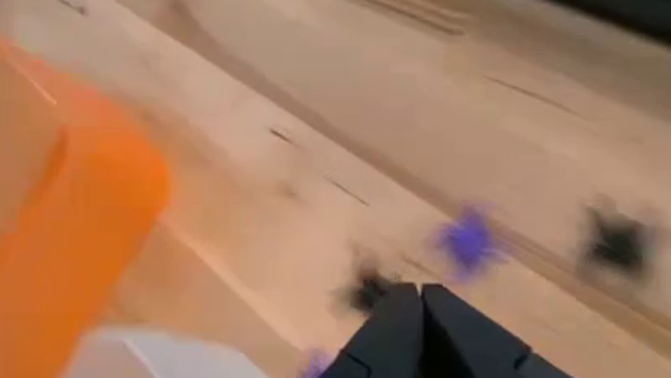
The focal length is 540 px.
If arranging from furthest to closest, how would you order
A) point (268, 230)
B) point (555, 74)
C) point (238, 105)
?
point (238, 105), point (268, 230), point (555, 74)

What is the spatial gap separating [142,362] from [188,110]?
15.1 centimetres

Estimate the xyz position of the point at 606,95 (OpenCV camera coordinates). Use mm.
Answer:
(103, -35, 199)

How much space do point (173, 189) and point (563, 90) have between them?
0.670ft

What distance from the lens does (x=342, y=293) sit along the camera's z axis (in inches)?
9.38

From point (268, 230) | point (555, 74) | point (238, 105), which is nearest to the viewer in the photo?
point (555, 74)

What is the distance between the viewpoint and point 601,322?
0.184 meters

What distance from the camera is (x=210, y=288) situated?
27.5 cm

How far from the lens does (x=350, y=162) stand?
9.82 inches

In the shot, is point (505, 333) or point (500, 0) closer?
point (505, 333)

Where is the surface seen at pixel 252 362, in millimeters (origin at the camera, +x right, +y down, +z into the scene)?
(-39, 82, 254)

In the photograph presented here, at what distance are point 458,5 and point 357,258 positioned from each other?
120mm

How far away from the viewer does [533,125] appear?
0.211m

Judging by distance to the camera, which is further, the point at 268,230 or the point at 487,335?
the point at 268,230

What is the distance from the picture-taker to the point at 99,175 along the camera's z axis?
0.266m

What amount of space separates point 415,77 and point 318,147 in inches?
2.20

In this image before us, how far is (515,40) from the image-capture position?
0.222 metres

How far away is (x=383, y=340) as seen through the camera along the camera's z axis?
76 millimetres

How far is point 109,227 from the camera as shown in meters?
0.286

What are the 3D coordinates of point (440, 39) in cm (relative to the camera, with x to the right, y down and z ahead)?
(4.7, -6.6, 23.9)

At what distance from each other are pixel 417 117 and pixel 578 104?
0.219ft

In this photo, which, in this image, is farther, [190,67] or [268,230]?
[190,67]
